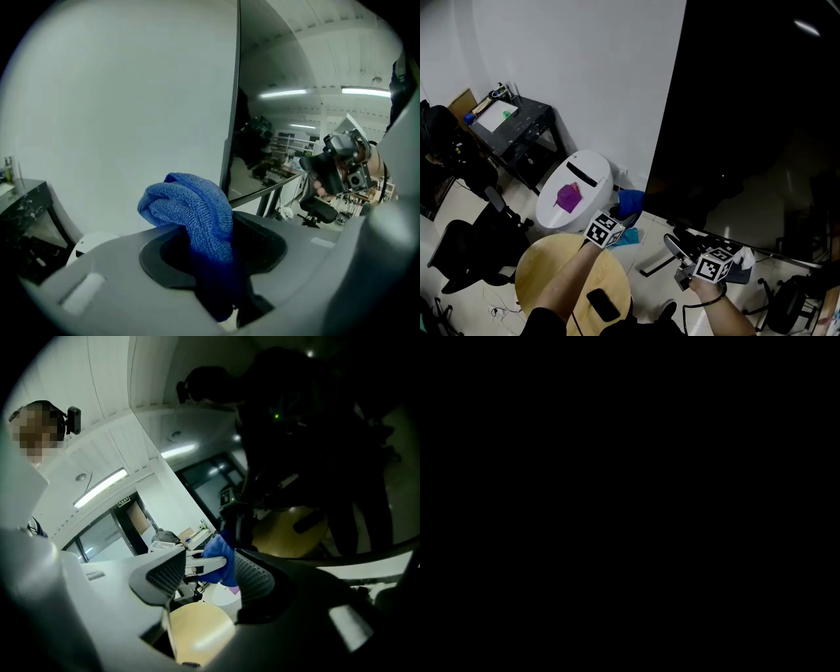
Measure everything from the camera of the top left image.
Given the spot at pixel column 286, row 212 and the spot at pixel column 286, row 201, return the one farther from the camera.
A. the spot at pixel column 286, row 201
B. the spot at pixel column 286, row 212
A. the spot at pixel column 286, row 201
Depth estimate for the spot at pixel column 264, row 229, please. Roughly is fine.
0.06 metres
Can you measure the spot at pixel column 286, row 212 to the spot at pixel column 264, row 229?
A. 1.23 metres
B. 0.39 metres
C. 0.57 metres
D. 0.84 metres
D. 0.84 metres
